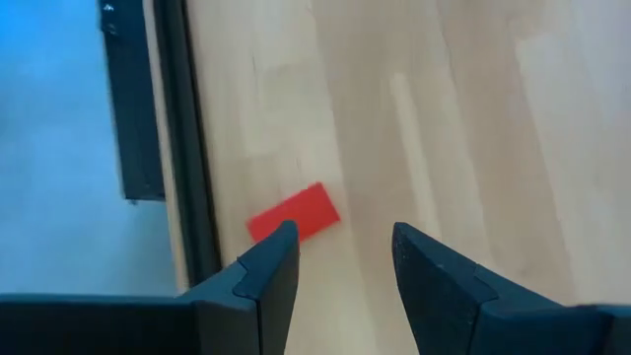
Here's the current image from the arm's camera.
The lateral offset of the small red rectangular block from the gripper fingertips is 1.8 centimeters left.
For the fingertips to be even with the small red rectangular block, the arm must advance 10.6 centimeters.
